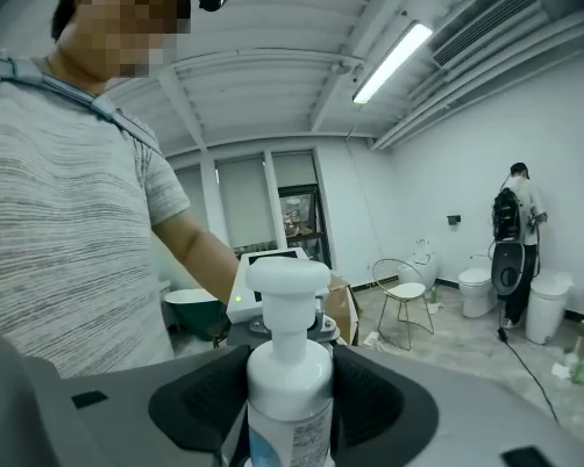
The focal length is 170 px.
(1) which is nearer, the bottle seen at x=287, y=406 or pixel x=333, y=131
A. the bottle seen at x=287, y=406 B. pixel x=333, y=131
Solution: A
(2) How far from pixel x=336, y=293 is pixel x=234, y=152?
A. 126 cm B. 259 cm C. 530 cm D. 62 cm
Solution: B
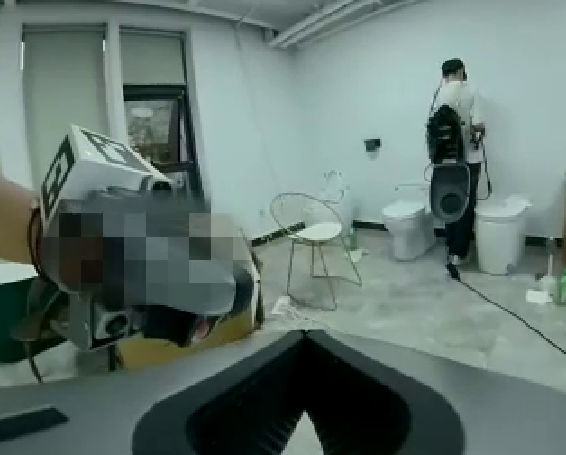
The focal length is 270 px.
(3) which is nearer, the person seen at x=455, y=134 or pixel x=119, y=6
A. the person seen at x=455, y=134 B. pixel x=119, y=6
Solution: A
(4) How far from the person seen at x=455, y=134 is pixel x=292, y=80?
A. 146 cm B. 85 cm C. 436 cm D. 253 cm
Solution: D
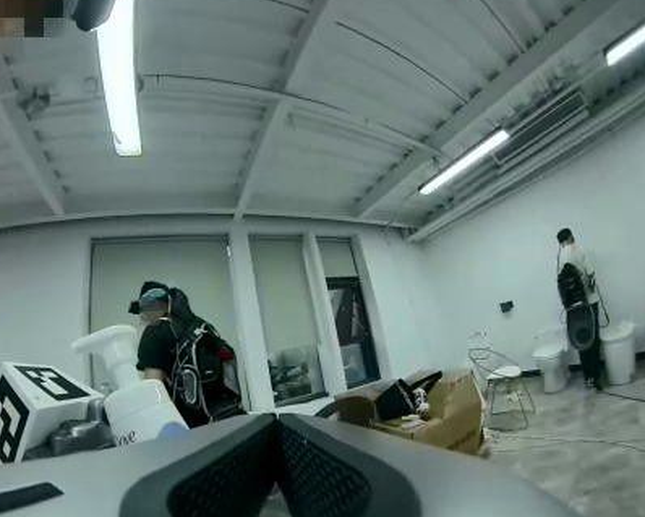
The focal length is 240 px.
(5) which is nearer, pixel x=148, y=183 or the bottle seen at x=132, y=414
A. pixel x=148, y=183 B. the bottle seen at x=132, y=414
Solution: B
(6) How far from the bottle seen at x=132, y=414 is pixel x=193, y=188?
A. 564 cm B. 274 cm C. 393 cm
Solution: B
